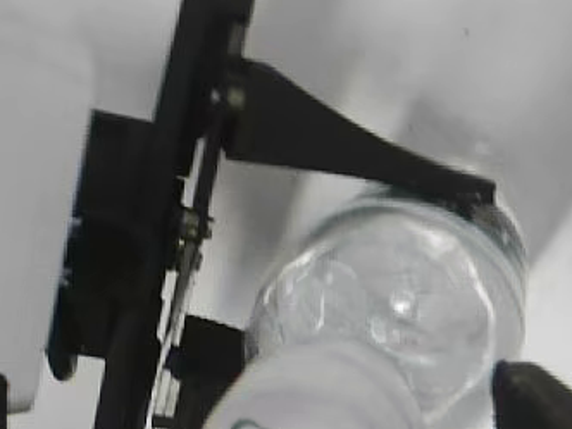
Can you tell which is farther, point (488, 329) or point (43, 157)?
point (488, 329)

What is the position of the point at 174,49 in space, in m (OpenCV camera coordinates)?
(-0.027, -0.040, 0.208)

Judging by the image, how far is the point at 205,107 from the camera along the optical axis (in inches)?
8.38

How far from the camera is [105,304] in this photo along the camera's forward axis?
0.20m

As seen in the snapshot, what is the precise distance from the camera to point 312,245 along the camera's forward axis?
0.19m

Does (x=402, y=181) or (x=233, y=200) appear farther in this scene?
(x=233, y=200)

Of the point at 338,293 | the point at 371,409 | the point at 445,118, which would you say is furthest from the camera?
the point at 445,118

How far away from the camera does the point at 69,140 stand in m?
0.14

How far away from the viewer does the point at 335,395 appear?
0.12m

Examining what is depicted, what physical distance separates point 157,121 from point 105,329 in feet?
0.17

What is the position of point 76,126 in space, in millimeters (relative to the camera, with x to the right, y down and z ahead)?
(-35, -15, 141)

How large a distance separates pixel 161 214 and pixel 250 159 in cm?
2.7

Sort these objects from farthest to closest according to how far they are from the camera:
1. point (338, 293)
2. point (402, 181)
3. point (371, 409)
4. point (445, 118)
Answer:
point (445, 118)
point (402, 181)
point (338, 293)
point (371, 409)

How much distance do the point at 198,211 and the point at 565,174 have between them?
0.13m

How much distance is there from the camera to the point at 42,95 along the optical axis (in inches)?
5.43

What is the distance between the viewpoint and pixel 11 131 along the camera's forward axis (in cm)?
13.7

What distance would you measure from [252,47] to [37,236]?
170 millimetres

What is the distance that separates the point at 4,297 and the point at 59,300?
0.06 metres

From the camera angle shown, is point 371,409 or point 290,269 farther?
point 290,269

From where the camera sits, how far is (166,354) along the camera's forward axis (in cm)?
22.9

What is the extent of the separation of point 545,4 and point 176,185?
133 mm

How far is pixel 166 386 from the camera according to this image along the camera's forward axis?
22.6 cm

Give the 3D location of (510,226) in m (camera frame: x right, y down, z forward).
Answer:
(0.068, 0.004, 0.259)
